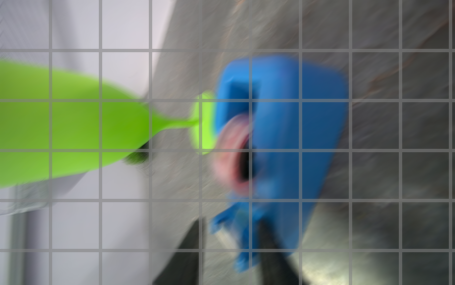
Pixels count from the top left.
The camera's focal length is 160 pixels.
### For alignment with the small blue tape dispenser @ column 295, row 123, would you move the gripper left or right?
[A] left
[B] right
B

